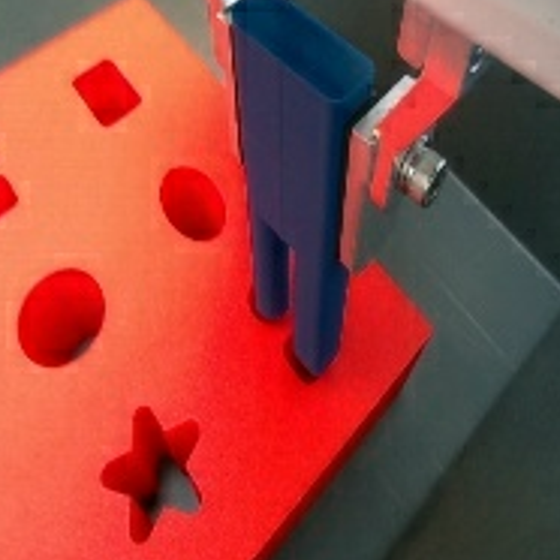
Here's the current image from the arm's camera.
camera to the spot at (558,170) distance pls
Use metres. Just the number.
Answer: 0.251
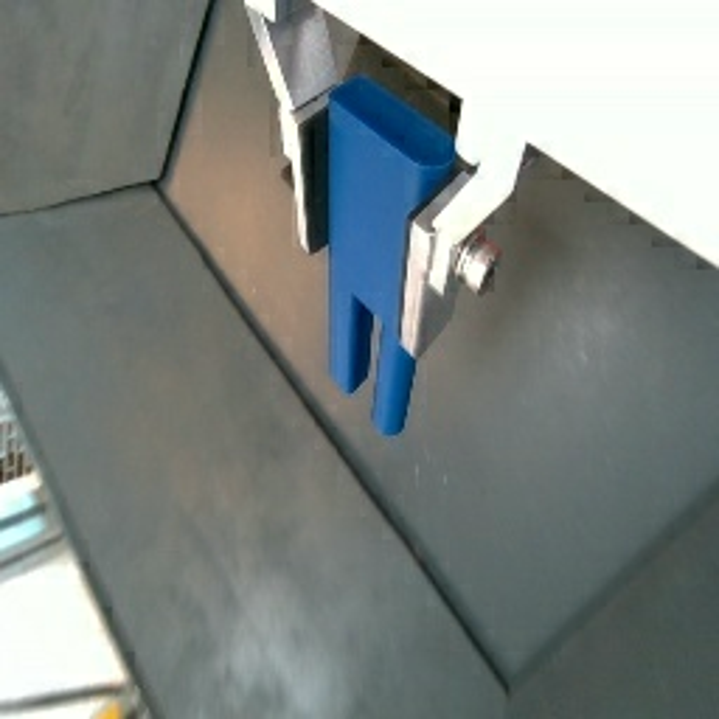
camera to the spot at (400,136) distance pls
Use metres. Just the number.
Answer: 0.115
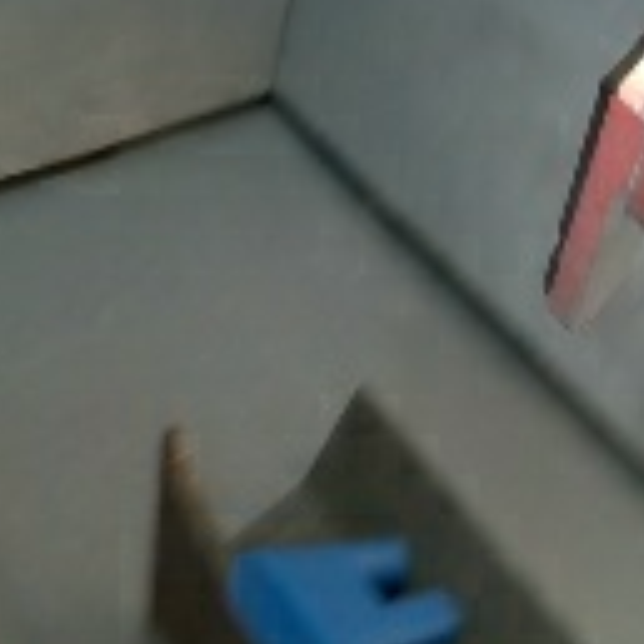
camera to the spot at (386,277) distance pls
Use metres. Just the number.
Answer: 0.446
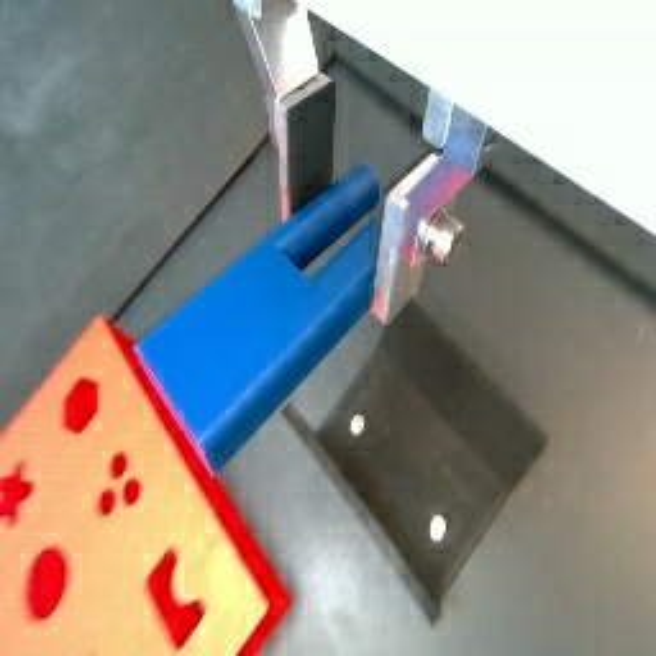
camera to the spot at (618,544) distance pls
Use metres. Just the number.
Answer: 0.246
